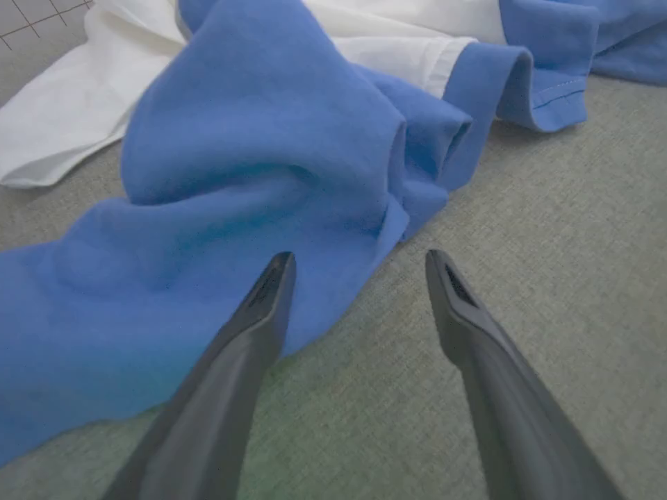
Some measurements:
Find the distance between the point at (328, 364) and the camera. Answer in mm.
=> 121 mm.
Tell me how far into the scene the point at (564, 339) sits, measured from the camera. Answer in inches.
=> 5.2 in.
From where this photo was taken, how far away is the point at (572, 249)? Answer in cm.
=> 14.9 cm.
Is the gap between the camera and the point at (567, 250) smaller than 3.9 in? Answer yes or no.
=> No.
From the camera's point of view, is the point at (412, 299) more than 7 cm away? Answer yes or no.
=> Yes.
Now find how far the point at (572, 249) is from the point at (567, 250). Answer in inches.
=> 0.1 in.
